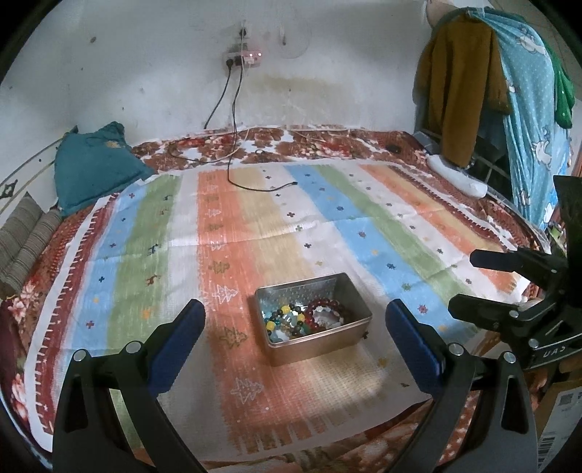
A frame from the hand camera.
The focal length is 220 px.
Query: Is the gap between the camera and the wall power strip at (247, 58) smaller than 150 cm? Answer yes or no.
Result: Yes
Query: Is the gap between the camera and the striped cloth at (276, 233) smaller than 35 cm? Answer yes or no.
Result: No
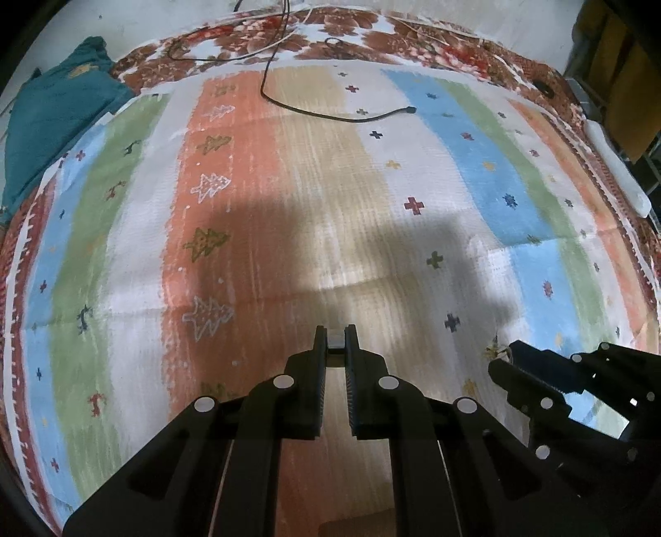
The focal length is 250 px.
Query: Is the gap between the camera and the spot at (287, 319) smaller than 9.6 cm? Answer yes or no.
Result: No
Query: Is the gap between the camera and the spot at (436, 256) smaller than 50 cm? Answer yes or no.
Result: Yes
